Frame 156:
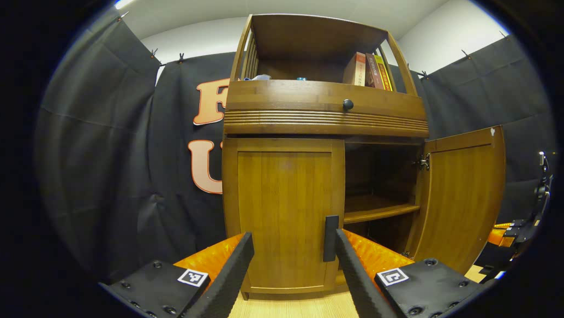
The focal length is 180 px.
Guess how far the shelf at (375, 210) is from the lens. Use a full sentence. In this image, the depth of the shelf at (375, 210) is roughly 42.7cm.
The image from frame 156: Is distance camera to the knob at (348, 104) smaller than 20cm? nope
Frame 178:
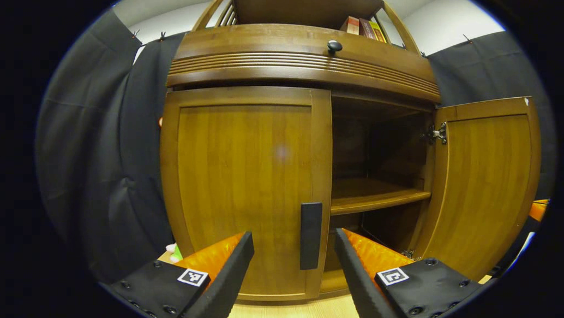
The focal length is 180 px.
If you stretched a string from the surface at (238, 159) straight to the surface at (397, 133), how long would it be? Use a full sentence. The direct distance between the surface at (238, 159) and the surface at (397, 133) works out to 43.4cm.
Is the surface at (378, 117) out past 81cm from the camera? nope
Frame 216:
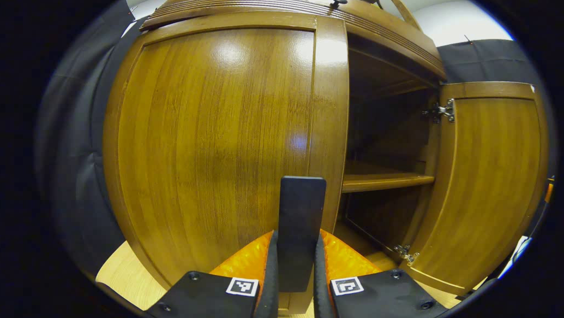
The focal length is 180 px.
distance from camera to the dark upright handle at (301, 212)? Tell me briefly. The dark upright handle at (301, 212) sits 11.6cm from the camera.
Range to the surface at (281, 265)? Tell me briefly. The depth of the surface at (281, 265) is 11.8cm.
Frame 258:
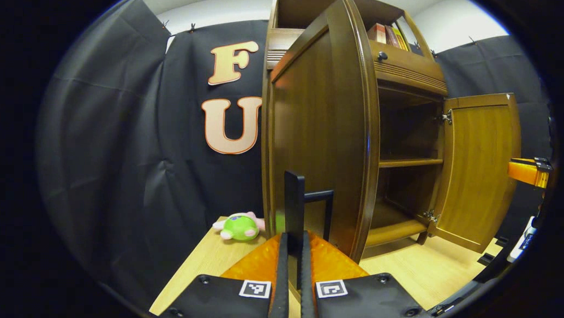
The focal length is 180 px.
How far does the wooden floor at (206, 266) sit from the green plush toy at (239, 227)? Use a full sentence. The estimated distance from the wooden floor at (206, 266) to the green plush toy at (239, 227) is 23.0cm.
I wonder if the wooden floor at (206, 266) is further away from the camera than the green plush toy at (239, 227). nope
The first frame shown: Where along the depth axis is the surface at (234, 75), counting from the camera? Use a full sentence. The estimated depth of the surface at (234, 75) from the camera is 41.7cm.
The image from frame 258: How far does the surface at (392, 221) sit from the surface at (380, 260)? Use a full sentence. Going straight from the surface at (380, 260) to the surface at (392, 221) covers 18.9cm.
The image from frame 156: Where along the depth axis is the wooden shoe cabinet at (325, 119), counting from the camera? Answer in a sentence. The distance between the camera and the wooden shoe cabinet at (325, 119) comes out to 37.3cm.
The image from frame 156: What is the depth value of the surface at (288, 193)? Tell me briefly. From the lens, the surface at (288, 193) is about 38.3cm away.
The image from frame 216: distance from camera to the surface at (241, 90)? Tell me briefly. The depth of the surface at (241, 90) is 14.3cm.
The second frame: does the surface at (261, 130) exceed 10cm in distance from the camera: yep
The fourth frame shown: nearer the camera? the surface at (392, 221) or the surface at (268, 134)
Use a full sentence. Comparing the surface at (392, 221) and the surface at (268, 134), the smaller distance from the camera belongs to the surface at (268, 134).
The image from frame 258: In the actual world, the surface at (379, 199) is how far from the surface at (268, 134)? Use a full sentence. The real-world distance between the surface at (379, 199) and the surface at (268, 134) is approximately 70.6cm.
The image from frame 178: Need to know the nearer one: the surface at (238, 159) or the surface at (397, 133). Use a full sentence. Looking at the surface at (238, 159) and the surface at (397, 133), the camera sits closer to the surface at (238, 159).
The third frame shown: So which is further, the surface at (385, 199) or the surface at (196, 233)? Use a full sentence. Looking at the surface at (385, 199) and the surface at (196, 233), the one further back is the surface at (385, 199).
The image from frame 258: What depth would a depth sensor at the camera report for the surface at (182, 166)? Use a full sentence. From where the picture was taken, the surface at (182, 166) is about 85.0cm away.
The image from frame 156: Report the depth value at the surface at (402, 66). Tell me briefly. The surface at (402, 66) is at a depth of 43.0cm.
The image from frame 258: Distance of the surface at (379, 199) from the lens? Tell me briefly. From the lens, the surface at (379, 199) is about 75.2cm away.
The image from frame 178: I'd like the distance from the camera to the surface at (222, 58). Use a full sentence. Judging by eye, the surface at (222, 58) is 22.6cm from the camera.
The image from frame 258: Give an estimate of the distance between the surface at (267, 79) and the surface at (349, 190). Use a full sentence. The distance of the surface at (267, 79) from the surface at (349, 190) is about 32.1cm.
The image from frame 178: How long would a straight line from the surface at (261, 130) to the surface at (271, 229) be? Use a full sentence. Going straight from the surface at (261, 130) to the surface at (271, 229) covers 18.0cm.
